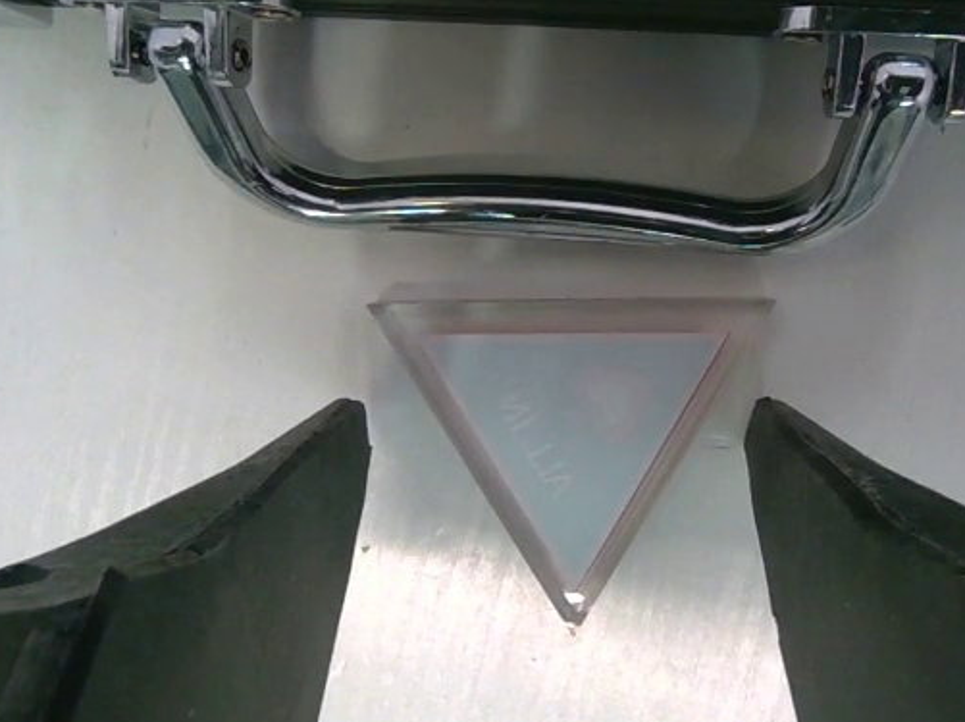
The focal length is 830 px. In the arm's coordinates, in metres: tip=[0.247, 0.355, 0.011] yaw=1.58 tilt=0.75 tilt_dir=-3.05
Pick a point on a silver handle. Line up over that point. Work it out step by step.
Silver handle: pixel (534, 214)
Going straight down, the gripper lands at: (560, 409)
Gap right in the picture ≈ -0.004 m
Gap up in the picture ≈ 0.036 m
Picture right, in the arm's axes = (cos(yaw), sin(yaw)) = (cos(1.58), sin(1.58)) = (-0.009, 1.000)
Picture up, in the arm's axes = (-sin(yaw), cos(yaw)) = (-1.000, -0.009)
Move = gap right * picture right + gap up * picture up = -0.004 * (-0.009, 1.000) + 0.036 * (-1.000, -0.009) = (-0.036, -0.004) m
Goal = tip + move = (0.247, 0.355) + (-0.036, -0.004) = (0.211, 0.351) m
Distance to move = sqrt((-0.036)^2 + (-0.004)^2) = 0.036 m
Lined up to begin with (within 0.02 m)? 0.036 >= 0.02, so no
